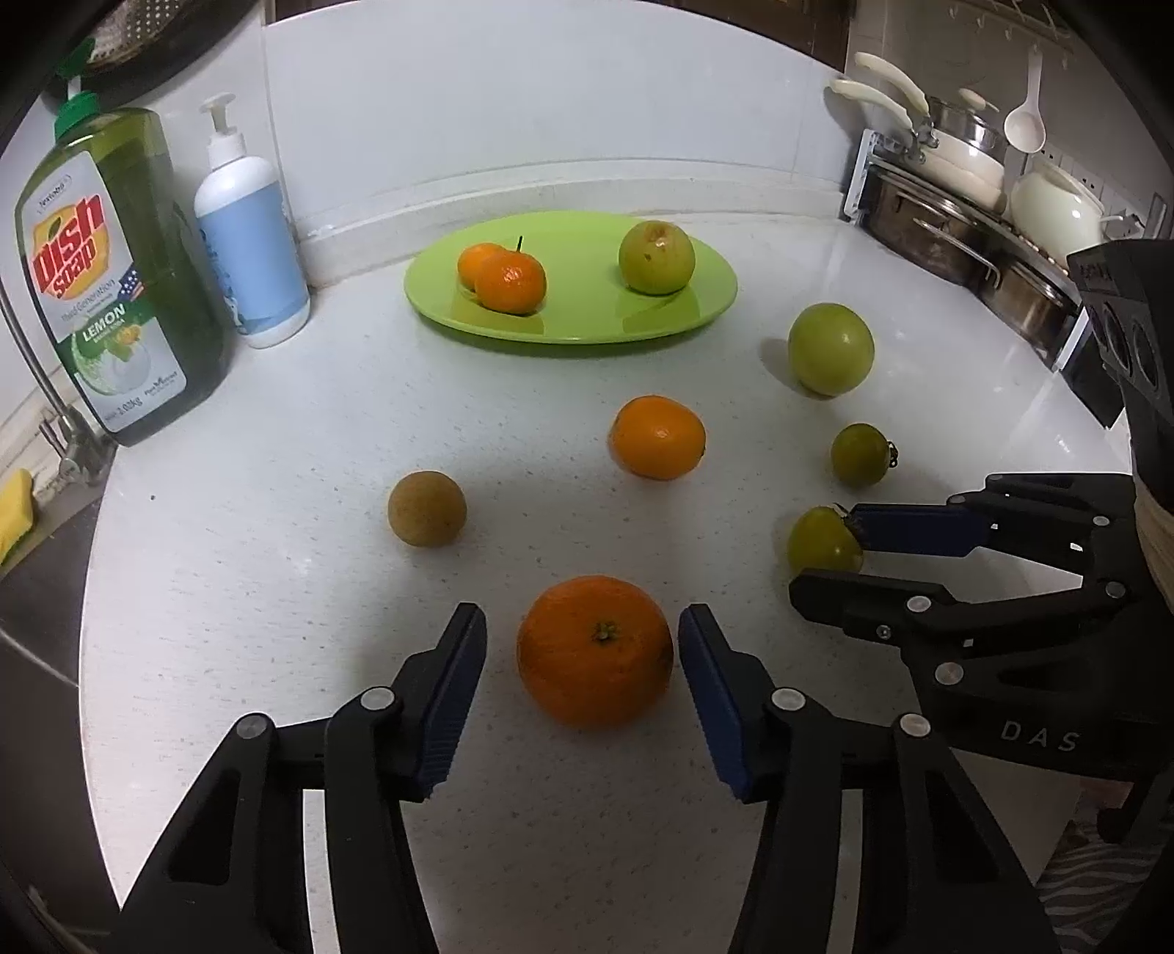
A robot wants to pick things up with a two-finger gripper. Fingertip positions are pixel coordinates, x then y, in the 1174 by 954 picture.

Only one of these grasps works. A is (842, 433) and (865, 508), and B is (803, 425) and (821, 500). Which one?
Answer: A

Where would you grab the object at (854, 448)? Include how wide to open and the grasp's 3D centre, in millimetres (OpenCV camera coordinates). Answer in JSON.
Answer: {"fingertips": [[834, 432], [857, 506]], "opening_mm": 45, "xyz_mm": [119, -14, 179]}

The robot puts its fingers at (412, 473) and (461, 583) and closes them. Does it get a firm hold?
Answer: Yes

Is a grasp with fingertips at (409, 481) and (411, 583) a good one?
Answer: Yes

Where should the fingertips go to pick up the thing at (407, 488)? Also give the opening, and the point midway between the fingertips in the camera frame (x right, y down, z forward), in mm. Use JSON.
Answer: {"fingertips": [[370, 550], [495, 497]], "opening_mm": 50, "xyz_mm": [-53, 9, 155]}

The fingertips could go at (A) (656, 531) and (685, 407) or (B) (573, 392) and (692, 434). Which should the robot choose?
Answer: A

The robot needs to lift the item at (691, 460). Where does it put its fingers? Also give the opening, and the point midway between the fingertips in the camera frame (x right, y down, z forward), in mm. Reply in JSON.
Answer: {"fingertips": [[588, 437], [721, 456]], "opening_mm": 55, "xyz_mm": [30, -21, 180]}

